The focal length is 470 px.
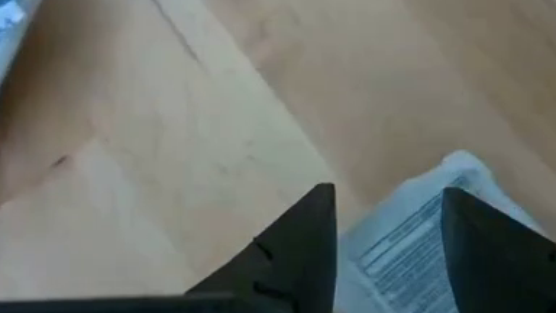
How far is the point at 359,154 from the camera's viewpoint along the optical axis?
12.8cm

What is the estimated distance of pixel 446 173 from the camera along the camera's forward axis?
0.389 feet

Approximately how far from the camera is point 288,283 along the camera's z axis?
6.5 centimetres

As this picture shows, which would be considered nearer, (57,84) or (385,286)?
(385,286)

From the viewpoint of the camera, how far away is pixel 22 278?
0.473 ft

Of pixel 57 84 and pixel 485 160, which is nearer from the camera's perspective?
pixel 485 160

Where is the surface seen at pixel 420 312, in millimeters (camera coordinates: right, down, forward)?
(36, 39, 116)

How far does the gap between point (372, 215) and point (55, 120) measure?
0.313 feet

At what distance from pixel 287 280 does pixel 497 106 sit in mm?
87

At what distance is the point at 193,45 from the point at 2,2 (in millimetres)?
48

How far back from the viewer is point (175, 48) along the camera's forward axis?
14.2cm

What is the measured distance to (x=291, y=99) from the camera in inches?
5.27

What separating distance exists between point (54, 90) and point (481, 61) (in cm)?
12.4

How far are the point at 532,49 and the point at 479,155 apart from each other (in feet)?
0.112

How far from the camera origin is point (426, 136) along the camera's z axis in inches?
4.92

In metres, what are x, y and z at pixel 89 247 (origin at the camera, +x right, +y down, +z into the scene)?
(-0.051, 0.025, 0.141)

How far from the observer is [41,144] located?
146mm

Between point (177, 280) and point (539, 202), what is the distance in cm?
10.0

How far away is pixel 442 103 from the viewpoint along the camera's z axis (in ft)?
0.410

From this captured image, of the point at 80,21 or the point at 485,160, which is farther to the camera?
the point at 80,21

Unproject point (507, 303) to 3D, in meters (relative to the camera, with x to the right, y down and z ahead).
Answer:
(0.035, 0.023, 0.069)
